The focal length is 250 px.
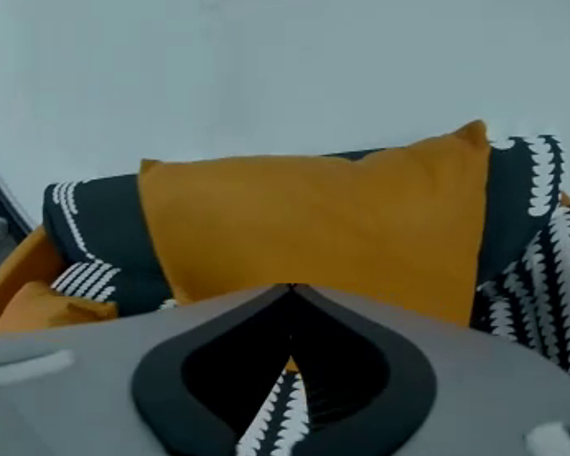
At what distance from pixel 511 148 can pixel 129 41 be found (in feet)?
2.446

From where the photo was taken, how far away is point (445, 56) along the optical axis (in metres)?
0.274

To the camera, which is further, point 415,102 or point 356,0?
point 415,102

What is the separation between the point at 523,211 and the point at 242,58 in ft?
1.820

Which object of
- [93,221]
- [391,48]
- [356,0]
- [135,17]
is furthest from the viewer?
[93,221]

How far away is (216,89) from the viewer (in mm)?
405

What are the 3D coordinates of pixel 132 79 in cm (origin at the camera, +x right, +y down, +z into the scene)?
(-33.4, -29.9, 42.7)

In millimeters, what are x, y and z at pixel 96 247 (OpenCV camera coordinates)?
(-674, 98, 803)

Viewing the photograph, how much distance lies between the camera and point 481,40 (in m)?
0.238

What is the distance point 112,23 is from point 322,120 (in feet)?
1.567

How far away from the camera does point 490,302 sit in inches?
16.70

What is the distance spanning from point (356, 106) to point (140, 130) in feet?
1.606

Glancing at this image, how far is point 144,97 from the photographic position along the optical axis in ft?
1.484

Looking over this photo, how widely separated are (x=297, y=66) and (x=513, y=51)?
35.4 cm

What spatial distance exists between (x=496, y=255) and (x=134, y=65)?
809mm

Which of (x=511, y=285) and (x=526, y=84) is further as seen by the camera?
(x=511, y=285)

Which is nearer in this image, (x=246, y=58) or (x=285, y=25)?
(x=285, y=25)

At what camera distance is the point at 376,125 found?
383mm

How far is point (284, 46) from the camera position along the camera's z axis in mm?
326

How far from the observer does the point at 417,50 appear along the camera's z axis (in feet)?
0.917

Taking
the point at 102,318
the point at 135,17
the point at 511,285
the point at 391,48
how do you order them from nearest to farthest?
the point at 391,48 → the point at 135,17 → the point at 511,285 → the point at 102,318

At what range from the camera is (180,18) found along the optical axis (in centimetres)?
32.0

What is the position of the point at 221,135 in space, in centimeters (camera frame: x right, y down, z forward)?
(-13.1, -18.3, 47.4)
